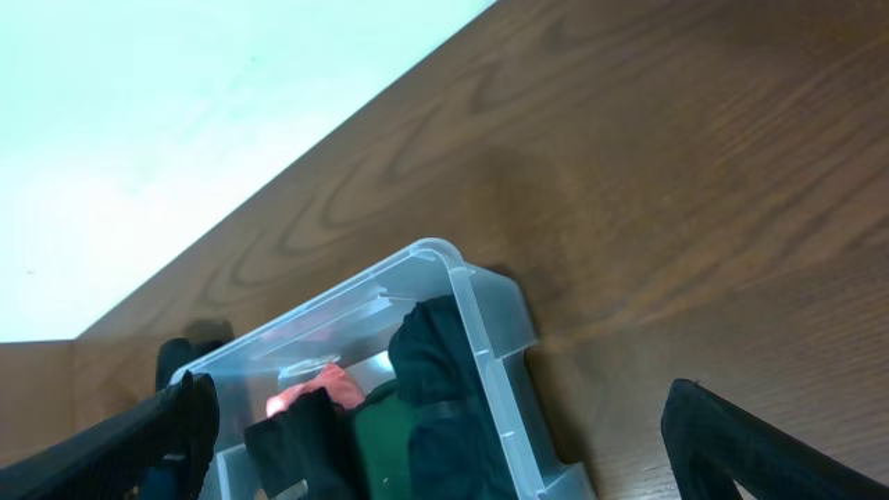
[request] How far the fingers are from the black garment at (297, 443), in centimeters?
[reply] Approximately 38.8 centimeters.
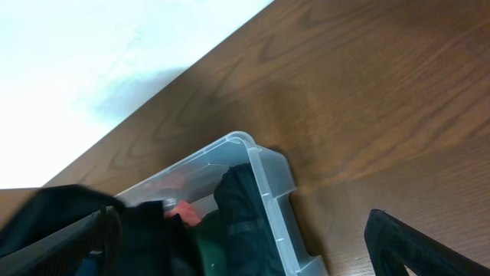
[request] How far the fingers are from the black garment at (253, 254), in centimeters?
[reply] Approximately 29.2 centimeters.
